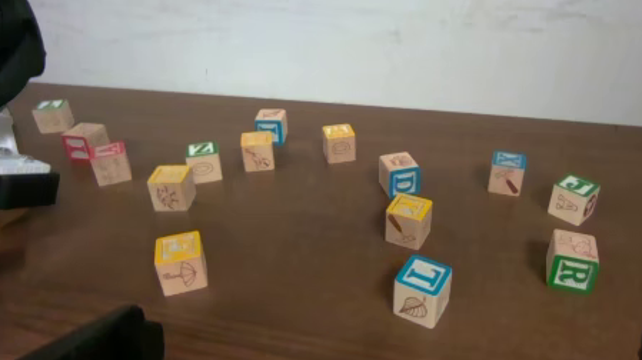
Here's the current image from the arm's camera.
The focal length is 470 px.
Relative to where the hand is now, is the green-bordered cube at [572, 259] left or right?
right
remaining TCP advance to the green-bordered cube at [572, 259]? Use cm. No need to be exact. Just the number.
20
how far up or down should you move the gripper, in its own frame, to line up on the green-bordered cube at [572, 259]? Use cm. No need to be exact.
down: 13
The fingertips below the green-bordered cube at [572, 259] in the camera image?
yes
